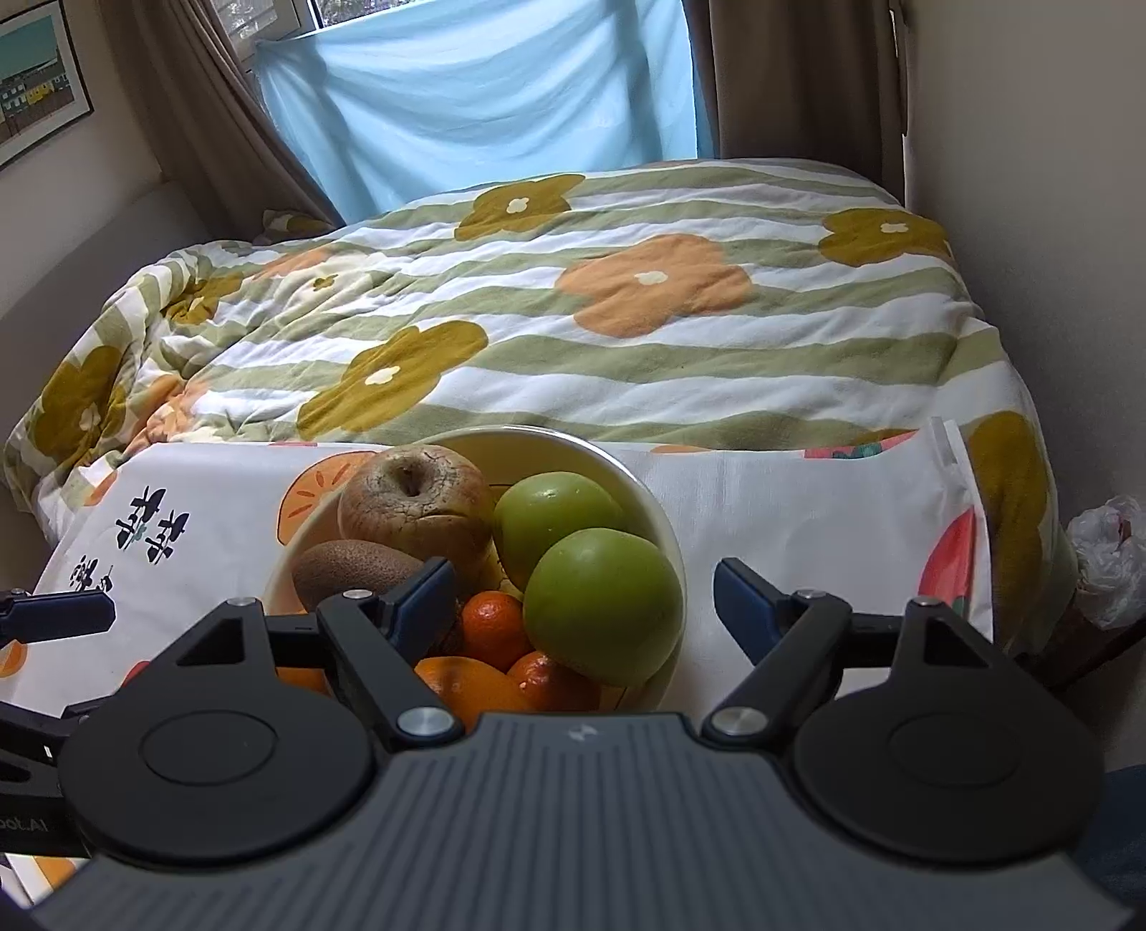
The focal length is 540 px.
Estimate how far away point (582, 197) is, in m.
1.01
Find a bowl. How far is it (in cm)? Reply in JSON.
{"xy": [507, 454], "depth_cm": 27.4}
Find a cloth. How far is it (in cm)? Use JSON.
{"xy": [400, 104], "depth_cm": 128.9}
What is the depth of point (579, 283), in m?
0.79
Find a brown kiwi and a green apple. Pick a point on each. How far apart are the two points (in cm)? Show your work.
Brown kiwi: at (331, 567), depth ≈ 16.4 cm
Green apple: at (602, 596), depth ≈ 15.7 cm
Offset in the image plane ≈ 9.1 cm
Depth offset = 16.4 - 15.7 = 0.7 cm
Straight-line distance = √(offset in the image plane² + depth offset²) = √(9.1² + 0.7²) = 9.1 cm
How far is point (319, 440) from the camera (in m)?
0.67
